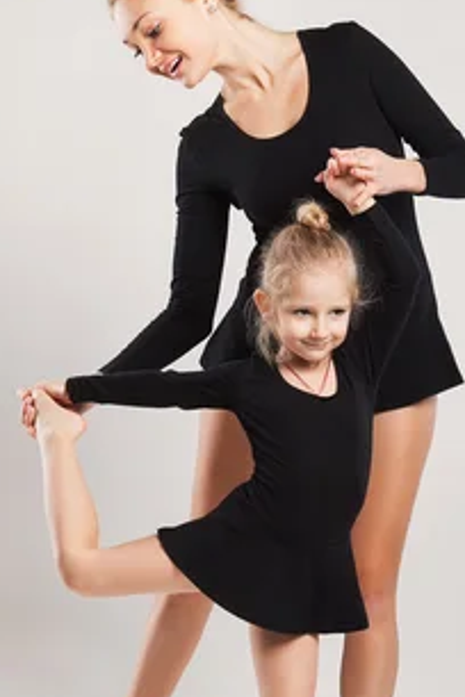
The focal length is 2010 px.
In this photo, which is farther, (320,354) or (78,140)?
(78,140)

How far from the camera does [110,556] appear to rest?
10.3ft

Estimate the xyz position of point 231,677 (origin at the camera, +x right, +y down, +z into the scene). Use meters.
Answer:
(0.00, 0.75, 4.58)

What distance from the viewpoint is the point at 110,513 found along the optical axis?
498 centimetres

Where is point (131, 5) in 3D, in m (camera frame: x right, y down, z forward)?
(-0.16, -0.55, 3.23)

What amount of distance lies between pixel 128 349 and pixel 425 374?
1.68ft

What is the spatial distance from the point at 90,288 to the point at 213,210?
1.53m

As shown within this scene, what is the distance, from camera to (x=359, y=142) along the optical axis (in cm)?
331

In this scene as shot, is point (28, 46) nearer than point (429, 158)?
No

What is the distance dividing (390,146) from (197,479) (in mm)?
679

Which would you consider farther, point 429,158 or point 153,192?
point 153,192

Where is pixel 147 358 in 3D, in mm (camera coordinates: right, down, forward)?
(-147, 18, 3463)

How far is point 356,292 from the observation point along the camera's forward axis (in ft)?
10.4

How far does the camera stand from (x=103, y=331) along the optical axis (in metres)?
4.94

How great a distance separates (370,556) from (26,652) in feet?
4.82

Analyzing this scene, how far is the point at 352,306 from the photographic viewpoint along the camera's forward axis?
317 centimetres

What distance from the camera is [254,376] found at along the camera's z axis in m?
3.15

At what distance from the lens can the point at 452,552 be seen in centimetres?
496

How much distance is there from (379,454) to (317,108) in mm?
597

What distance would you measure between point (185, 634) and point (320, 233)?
822 mm

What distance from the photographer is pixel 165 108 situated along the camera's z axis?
16.2 ft
